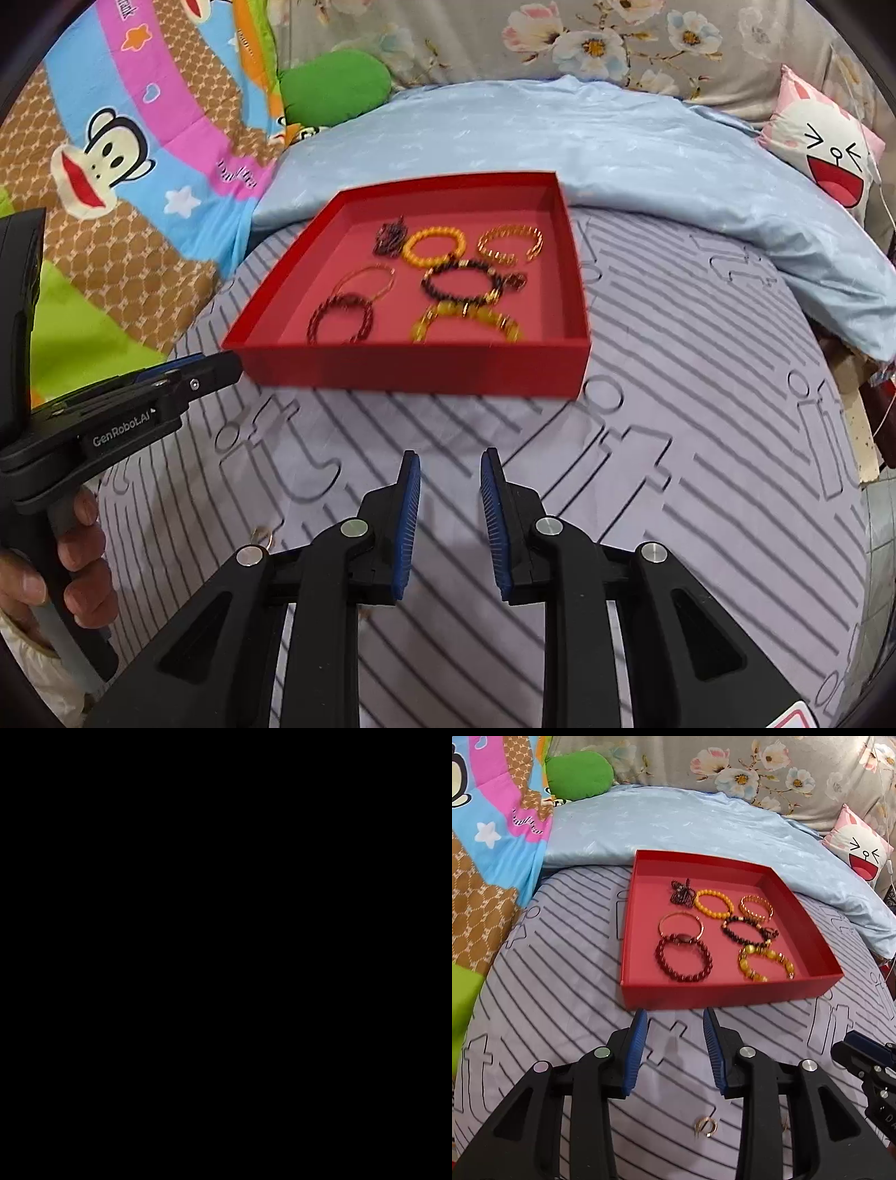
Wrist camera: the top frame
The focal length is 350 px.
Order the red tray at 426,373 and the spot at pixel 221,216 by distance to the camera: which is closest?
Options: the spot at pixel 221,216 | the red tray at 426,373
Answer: the red tray at 426,373
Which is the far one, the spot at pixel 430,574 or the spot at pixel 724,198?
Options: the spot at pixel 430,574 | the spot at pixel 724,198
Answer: the spot at pixel 724,198
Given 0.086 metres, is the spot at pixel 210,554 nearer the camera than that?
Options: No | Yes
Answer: No
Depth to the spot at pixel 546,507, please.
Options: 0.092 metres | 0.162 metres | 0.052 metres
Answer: 0.162 metres
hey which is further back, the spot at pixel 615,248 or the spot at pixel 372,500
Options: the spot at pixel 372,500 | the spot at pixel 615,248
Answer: the spot at pixel 615,248
